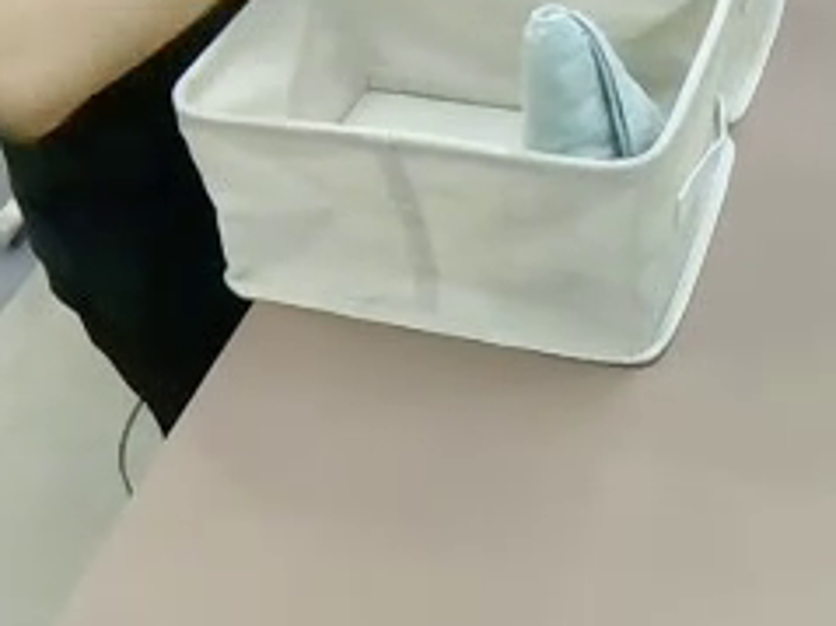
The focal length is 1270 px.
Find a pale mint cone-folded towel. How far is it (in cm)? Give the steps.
Position in the image: (585, 85)
Edge pixels: (594, 26), (594, 159)
Size in the image = 159 − 26 = 133 px
Real size ≈ 6.7 cm
Depth = focal length × real size / size in the image = 1270 × 6.7 / 133 = 64.0 cm
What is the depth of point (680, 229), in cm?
68.8
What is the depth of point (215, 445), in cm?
67.5
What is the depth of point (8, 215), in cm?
218.3
